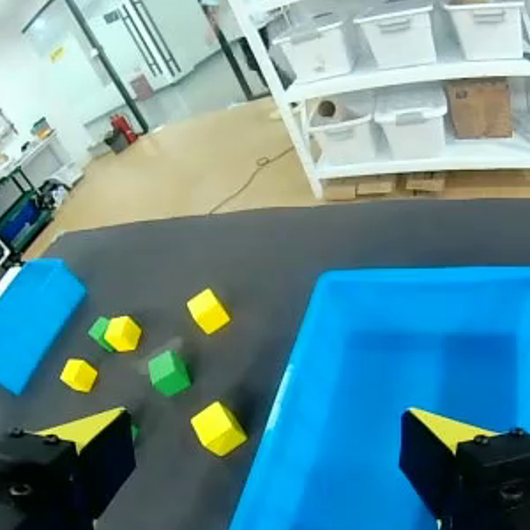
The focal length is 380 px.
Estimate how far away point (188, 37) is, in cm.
306.4
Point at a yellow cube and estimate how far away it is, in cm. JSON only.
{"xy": [214, 430], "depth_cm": 28.2}
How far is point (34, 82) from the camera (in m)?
3.71
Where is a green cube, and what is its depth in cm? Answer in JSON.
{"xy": [170, 375], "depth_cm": 34.5}
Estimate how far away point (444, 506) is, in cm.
7.9
